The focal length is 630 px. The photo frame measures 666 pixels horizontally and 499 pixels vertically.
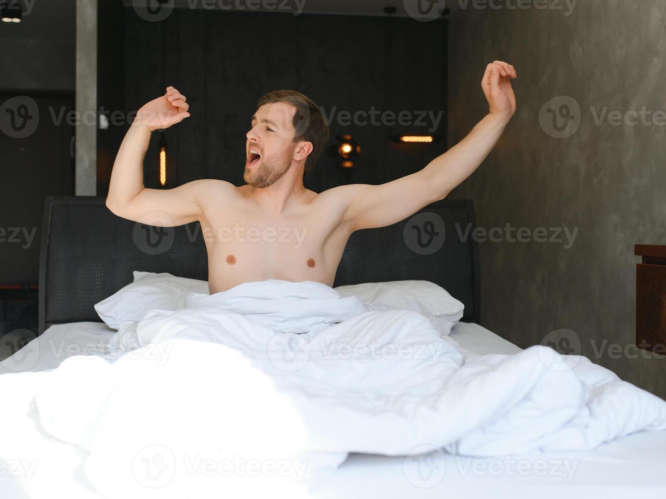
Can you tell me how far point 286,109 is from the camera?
1857 millimetres

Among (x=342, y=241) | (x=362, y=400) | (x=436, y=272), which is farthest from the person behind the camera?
(x=436, y=272)

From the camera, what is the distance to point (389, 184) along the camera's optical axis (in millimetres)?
1801

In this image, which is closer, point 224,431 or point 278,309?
point 224,431

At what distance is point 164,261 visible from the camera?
261 centimetres

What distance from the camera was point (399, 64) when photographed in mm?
5136

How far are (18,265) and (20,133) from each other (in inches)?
56.2

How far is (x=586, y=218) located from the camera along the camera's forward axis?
303 centimetres

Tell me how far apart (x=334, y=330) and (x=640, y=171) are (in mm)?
1773

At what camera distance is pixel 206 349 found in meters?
1.06

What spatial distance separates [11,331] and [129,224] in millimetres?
3098

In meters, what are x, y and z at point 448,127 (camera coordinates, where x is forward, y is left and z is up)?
(5.16, -0.94, 1.00)

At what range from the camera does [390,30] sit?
513cm

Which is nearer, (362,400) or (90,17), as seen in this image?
(362,400)

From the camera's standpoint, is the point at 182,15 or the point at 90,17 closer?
the point at 90,17

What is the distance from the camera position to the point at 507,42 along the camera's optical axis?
13.3 feet

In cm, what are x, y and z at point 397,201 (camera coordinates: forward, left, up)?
(178, -18, 13)

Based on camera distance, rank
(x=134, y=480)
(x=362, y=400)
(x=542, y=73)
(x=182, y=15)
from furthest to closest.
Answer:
(x=182, y=15)
(x=542, y=73)
(x=362, y=400)
(x=134, y=480)

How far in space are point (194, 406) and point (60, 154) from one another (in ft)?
20.3

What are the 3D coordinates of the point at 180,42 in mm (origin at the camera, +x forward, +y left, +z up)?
(4911, 1198, 1627)

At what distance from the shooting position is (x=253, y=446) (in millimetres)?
901

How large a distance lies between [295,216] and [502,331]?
2.66 metres

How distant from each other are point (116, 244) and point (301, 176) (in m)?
1.04
